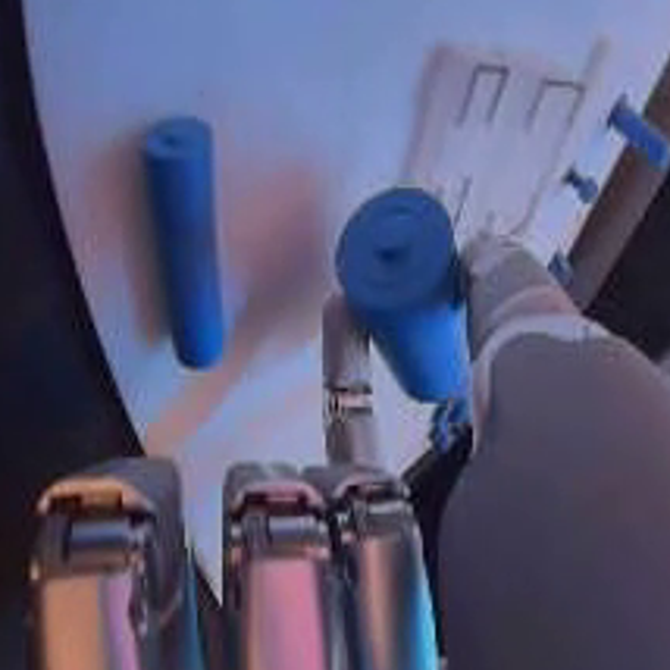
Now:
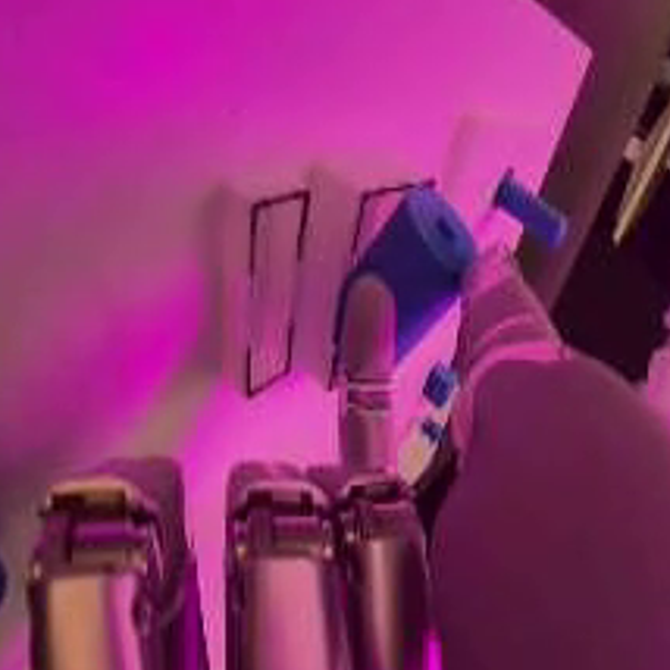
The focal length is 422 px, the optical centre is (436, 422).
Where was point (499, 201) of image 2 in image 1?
[612, 121]
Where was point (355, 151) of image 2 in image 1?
[527, 49]
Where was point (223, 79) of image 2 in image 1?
out of view
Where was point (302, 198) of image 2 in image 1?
[501, 72]
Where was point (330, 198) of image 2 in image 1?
[519, 77]
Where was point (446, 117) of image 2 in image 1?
[587, 36]
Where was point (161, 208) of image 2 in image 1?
[402, 50]
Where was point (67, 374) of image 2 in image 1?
[304, 169]
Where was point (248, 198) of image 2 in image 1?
[470, 60]
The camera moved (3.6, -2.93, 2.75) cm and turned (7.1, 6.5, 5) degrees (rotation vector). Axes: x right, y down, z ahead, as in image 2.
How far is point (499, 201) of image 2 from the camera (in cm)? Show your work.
In image 1: (612, 121)
Lens distortion: too large to triangulate
Estimated depth ≈ 22.3 cm
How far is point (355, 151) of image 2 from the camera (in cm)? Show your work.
In image 1: (527, 49)
Lens distortion: too large to triangulate
Estimated depth ≈ 12.6 cm
